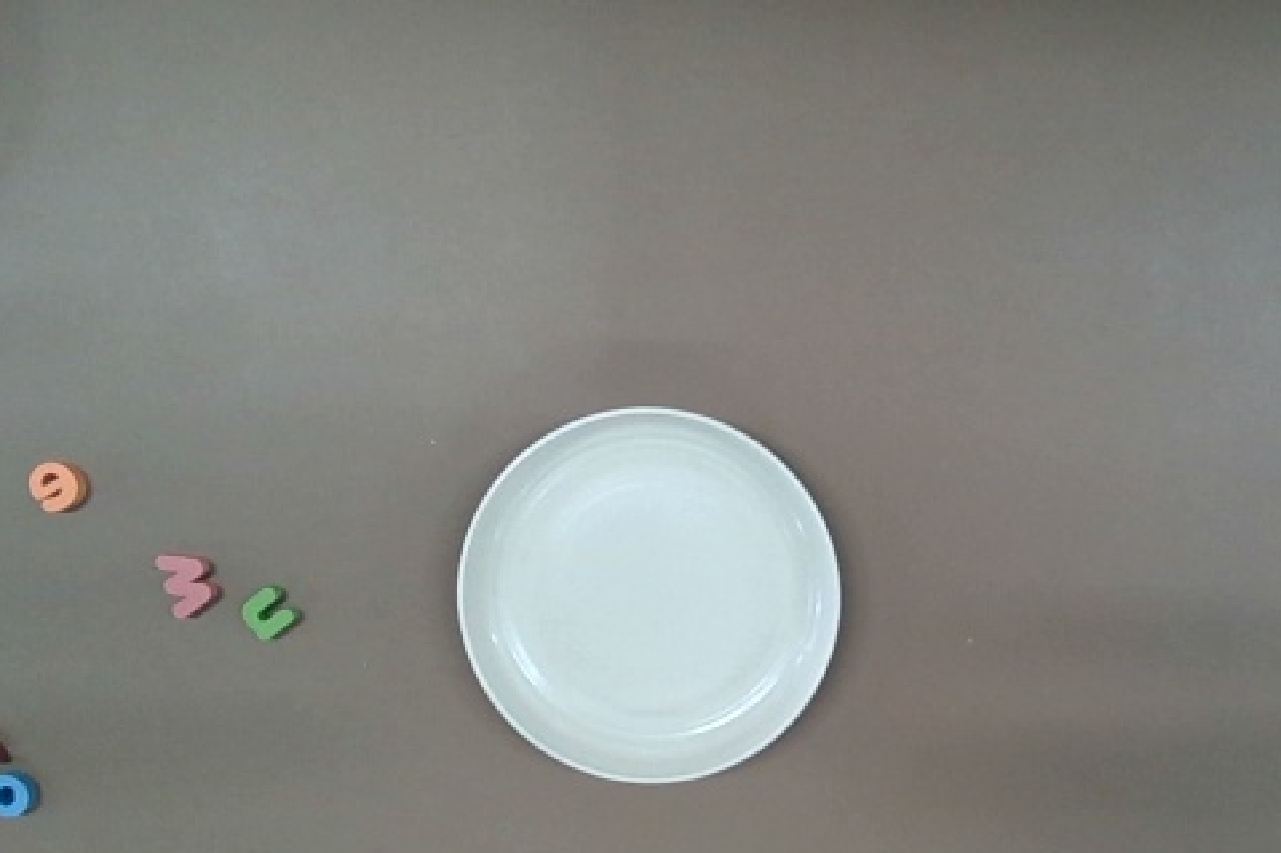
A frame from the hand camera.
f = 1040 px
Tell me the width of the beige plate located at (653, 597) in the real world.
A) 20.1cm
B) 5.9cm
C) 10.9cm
A) 20.1cm
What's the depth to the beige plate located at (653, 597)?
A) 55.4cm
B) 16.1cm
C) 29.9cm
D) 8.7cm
A) 55.4cm
